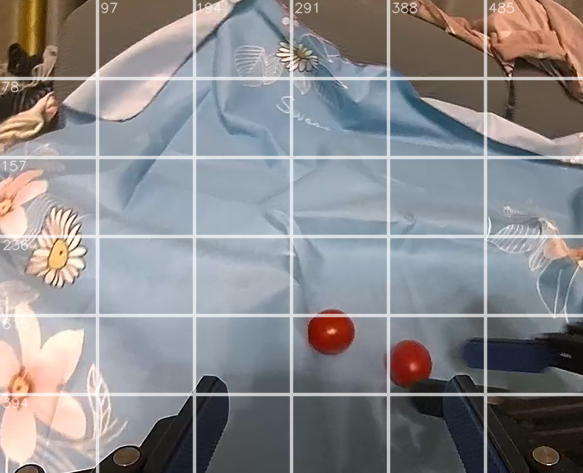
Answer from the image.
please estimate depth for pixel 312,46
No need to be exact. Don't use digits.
forty-six centimetres
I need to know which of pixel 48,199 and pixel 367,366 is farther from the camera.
pixel 48,199
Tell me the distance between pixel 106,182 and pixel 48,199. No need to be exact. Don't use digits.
six centimetres
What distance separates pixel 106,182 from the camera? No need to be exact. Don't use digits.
thirty-one centimetres
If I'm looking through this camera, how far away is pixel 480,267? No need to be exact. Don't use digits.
thirty-one centimetres
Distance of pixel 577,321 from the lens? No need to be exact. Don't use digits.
twenty-six centimetres
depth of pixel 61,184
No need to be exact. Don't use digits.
twenty-eight centimetres
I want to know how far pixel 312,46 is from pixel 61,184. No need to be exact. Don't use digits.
thirty-five centimetres
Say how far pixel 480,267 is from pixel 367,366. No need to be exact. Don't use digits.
seventeen centimetres
